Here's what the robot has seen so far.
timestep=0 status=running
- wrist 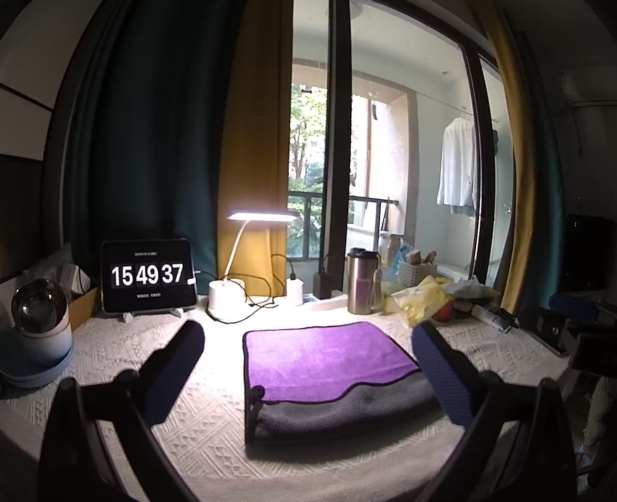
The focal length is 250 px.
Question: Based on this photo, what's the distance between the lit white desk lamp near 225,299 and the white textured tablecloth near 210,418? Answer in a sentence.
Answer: Measured point to point, the lit white desk lamp near 225,299 and the white textured tablecloth near 210,418 are 34.1 cm apart.

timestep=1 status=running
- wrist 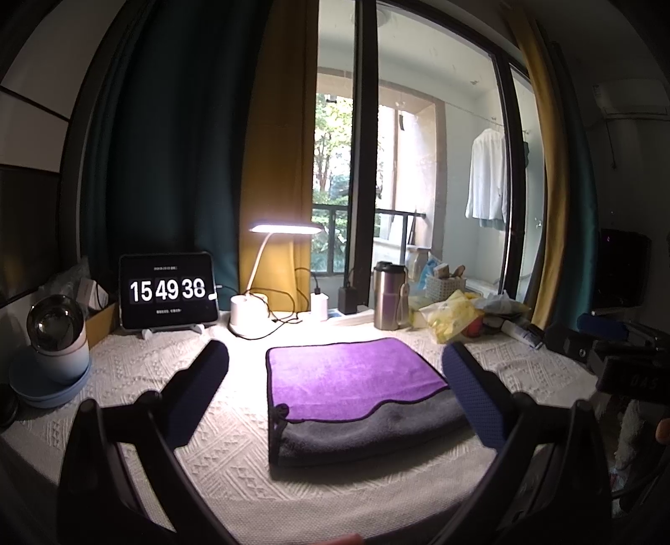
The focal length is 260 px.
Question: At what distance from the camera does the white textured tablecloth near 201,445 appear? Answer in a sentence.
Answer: The scene depth at the white textured tablecloth near 201,445 is 22.6 cm.

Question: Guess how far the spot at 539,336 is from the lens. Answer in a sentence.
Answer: The distance from the camera to the spot at 539,336 is 48.0 cm.

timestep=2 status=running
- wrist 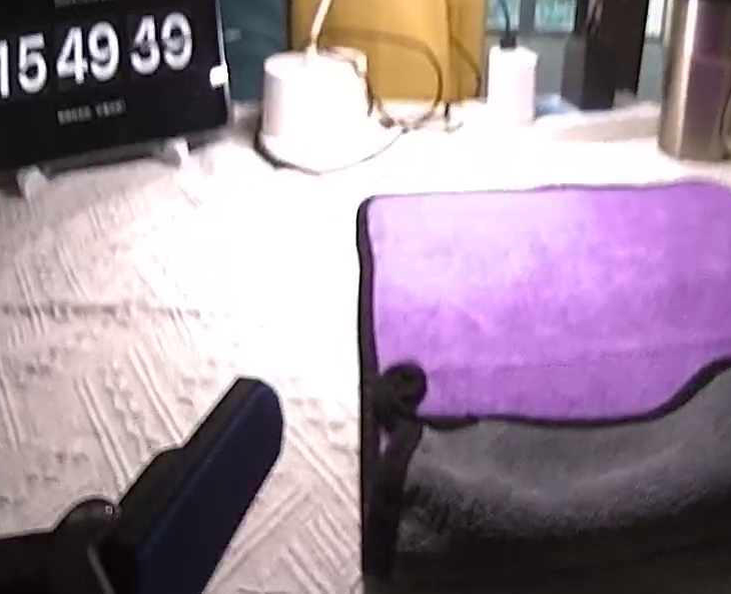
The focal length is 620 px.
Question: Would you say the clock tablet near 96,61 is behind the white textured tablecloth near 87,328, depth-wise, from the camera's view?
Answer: Yes

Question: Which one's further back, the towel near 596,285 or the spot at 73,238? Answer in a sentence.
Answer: Measured from the camera, the farther of the towel near 596,285 and the spot at 73,238 is the spot at 73,238.

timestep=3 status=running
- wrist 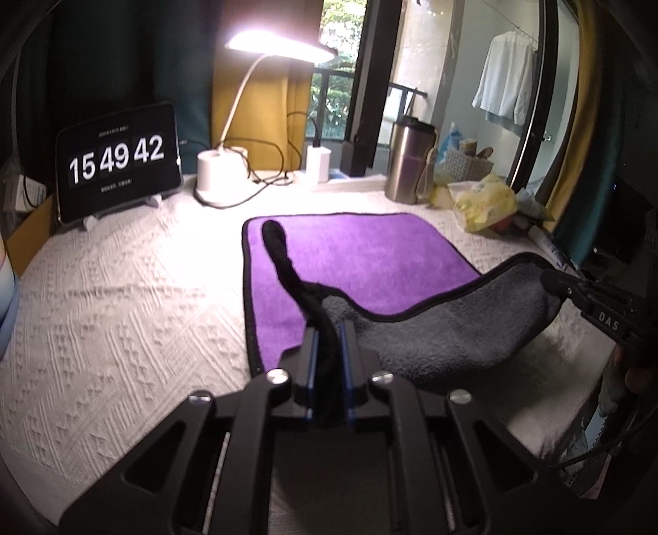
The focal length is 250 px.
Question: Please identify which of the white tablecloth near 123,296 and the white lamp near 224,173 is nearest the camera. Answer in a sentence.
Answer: Comparing the white tablecloth near 123,296 and the white lamp near 224,173, the smaller distance from the camera belongs to the white tablecloth.

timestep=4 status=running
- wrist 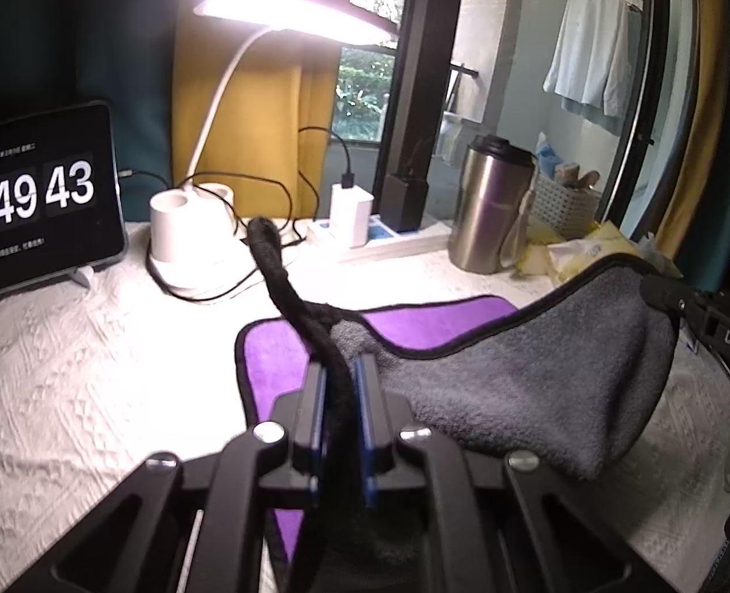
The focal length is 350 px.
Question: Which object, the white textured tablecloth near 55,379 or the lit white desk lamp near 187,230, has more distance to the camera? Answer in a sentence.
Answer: Between the white textured tablecloth near 55,379 and the lit white desk lamp near 187,230, the more distant from the lens is the lit white desk lamp.

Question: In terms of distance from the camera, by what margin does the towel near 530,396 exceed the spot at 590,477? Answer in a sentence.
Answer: The depth offset of the towel near 530,396 relative to the spot at 590,477 is 4.0 cm.

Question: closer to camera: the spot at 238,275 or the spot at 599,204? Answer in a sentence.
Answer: Comparing how far the spot at 238,275 and the spot at 599,204 are from the camera, the nearer is the spot at 238,275.

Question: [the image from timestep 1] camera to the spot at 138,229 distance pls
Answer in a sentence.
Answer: The spot at 138,229 has a depth from the camera of 51.3 cm.

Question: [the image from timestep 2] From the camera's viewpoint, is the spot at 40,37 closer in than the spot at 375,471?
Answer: No

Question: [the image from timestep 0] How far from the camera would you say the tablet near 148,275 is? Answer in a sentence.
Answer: The camera is separated from the tablet near 148,275 by 51.5 cm.

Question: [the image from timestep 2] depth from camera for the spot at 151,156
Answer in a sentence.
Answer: Looking through the camera, the spot at 151,156 is about 50.3 cm away.

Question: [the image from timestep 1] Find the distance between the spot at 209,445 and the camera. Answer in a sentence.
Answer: The range from the camera to the spot at 209,445 is 23.0 cm.

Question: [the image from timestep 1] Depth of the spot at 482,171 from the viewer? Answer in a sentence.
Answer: The z-distance from the camera to the spot at 482,171 is 173.9 cm.

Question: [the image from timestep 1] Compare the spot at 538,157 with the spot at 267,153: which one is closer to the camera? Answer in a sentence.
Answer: From the camera's viewpoint, the closer of the spot at 538,157 and the spot at 267,153 is the spot at 267,153.

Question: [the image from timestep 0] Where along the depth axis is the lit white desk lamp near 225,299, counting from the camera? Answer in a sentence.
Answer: The lit white desk lamp near 225,299 has a depth from the camera of 56.7 cm.

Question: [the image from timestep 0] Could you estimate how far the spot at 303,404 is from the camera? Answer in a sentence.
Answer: In camera coordinates, the spot at 303,404 has a depth of 29.0 cm.

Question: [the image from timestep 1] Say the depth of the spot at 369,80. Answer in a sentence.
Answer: The spot at 369,80 has a depth from the camera of 70.1 cm.

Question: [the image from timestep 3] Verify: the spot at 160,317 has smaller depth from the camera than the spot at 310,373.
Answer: No

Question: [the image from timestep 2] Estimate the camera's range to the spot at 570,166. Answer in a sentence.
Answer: Relative to the camera, the spot at 570,166 sits at a depth of 47.4 cm.

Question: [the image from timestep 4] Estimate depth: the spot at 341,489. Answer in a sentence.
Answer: The camera sees the spot at 341,489 at a depth of 9.9 cm.

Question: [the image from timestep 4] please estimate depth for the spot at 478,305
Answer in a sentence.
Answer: The spot at 478,305 appears at a camera distance of 36.6 cm.

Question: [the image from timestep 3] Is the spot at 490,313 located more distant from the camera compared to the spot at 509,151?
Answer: No

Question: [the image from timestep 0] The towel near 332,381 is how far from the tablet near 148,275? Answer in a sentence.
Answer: A straight line from the tablet near 148,275 to the towel near 332,381 would be 48.1 cm long.

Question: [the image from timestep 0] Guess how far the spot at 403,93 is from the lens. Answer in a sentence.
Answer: The scene depth at the spot at 403,93 is 216.6 cm.

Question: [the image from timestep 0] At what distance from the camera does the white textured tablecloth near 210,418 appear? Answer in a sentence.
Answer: The camera sees the white textured tablecloth near 210,418 at a depth of 24.9 cm.

